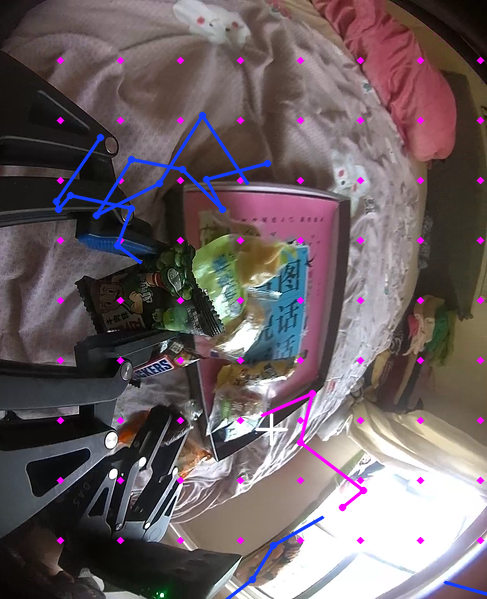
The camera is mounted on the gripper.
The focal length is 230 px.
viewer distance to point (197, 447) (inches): 8.8
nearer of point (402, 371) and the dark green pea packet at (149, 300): dark green pea packet at (149, 300)
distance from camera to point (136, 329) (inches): 3.9
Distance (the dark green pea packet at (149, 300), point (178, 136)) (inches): 4.1
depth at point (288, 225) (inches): 9.1
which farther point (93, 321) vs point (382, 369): point (382, 369)
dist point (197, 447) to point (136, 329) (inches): 8.1
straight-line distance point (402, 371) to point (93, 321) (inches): 77.5
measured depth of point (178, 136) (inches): 4.6
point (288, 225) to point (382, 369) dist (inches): 68.9
